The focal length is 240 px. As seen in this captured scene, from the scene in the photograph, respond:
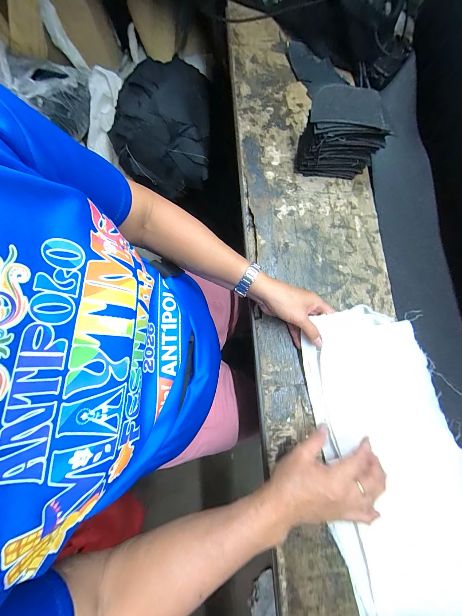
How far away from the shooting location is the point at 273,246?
1.433ft

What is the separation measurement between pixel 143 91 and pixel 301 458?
96.3 cm

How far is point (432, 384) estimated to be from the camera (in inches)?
15.05

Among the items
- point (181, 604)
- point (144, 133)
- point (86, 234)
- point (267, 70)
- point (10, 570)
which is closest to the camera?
point (10, 570)

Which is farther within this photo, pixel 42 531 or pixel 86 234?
pixel 86 234

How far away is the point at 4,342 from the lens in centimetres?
14.7

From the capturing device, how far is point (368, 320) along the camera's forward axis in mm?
387

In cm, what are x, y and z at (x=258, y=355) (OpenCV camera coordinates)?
(4.8, 7.6, 40.7)

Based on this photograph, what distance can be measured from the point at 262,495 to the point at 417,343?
0.327m

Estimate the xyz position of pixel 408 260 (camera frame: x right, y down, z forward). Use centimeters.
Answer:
(32.5, -8.8, 43.1)

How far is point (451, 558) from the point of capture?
0.329 metres

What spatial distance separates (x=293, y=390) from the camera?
39.5 cm

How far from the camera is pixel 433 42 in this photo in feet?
1.308

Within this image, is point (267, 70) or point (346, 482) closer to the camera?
point (346, 482)

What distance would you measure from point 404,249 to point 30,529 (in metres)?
0.569

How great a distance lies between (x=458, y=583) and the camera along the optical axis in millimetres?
320

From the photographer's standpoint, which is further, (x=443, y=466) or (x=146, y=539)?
(x=443, y=466)

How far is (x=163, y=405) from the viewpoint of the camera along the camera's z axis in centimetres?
24.9

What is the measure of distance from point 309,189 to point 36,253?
1.487 feet

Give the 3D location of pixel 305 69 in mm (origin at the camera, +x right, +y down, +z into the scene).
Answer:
(171, -546, 526)

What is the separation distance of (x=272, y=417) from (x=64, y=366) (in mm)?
312

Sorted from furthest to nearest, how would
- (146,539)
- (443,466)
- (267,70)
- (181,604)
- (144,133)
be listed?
(144,133) → (267,70) → (443,466) → (146,539) → (181,604)

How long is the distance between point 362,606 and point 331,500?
201 mm
